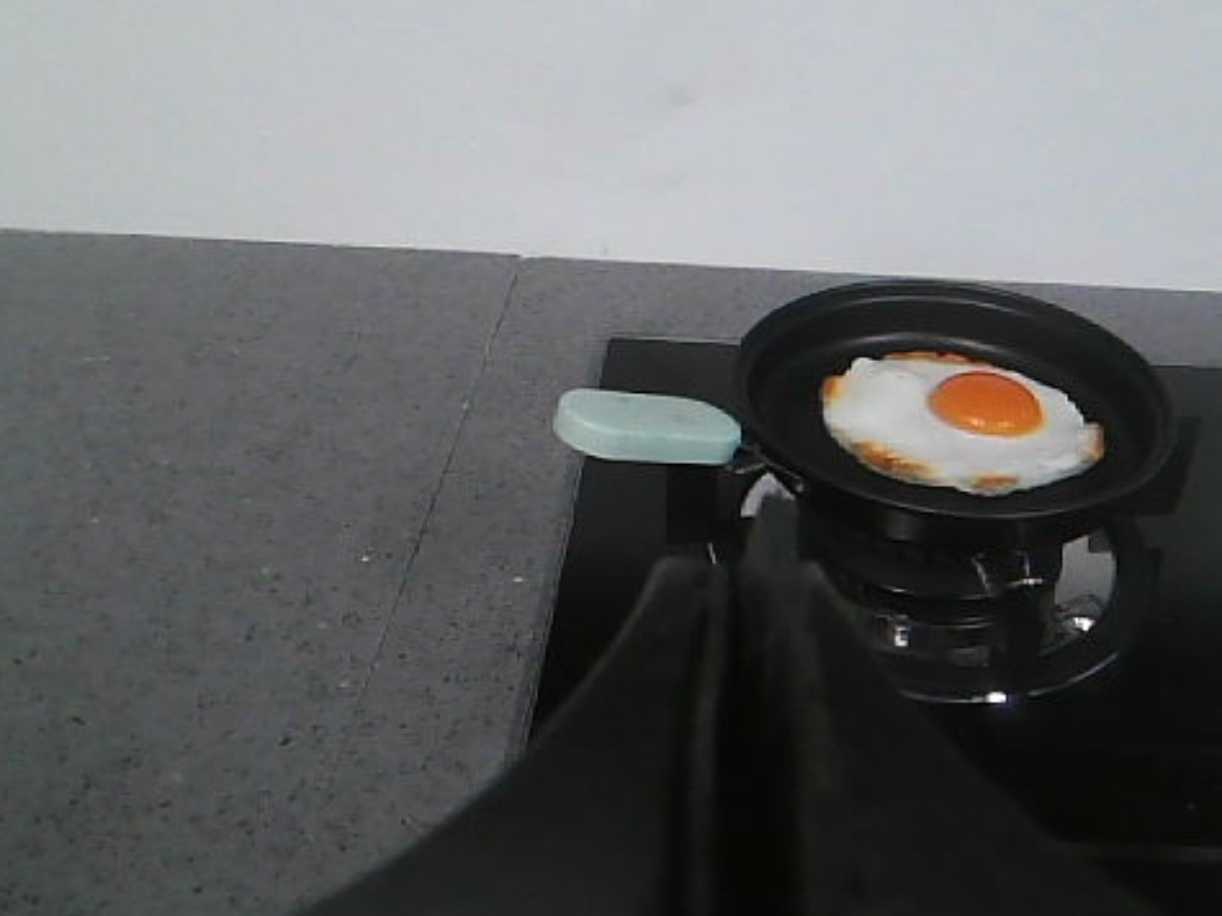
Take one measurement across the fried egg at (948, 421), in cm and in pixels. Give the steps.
Actual size ≈ 10.6 cm
Edges: (822, 398), (1103, 450)
Size in the image = √((1103 − 822)² + (450 − 398)²) = 286 px
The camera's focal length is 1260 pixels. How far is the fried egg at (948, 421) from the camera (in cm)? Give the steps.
Distance = focal length × actual size ÷ size in the image = 1260 × 10.6 ÷ 286 = 46.7 cm
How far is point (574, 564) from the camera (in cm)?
51.1
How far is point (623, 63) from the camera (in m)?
0.696
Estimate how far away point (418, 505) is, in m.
0.543
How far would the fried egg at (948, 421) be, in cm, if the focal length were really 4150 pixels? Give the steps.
Distance = focal length × actual size ÷ size in the image = 4150 × 10.6 ÷ 286 = 153.8 cm
